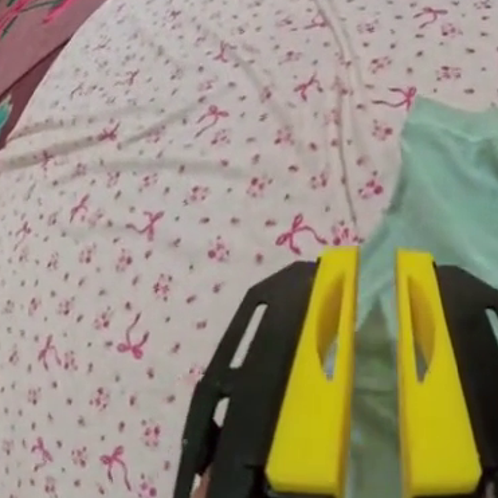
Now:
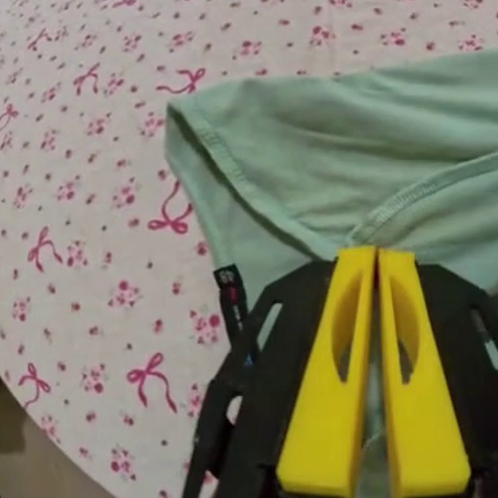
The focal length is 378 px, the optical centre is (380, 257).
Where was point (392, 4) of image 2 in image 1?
hidden
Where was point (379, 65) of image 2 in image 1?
out of view
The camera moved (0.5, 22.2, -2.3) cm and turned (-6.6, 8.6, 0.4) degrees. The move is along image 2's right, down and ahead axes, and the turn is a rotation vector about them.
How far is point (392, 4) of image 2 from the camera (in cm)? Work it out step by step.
In image 1: hidden, so can't triangulate
Estimated depth ~ 20.0 cm
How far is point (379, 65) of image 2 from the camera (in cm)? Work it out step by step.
In image 1: out of view, so can't triangulate
Estimated depth ~ 18.9 cm
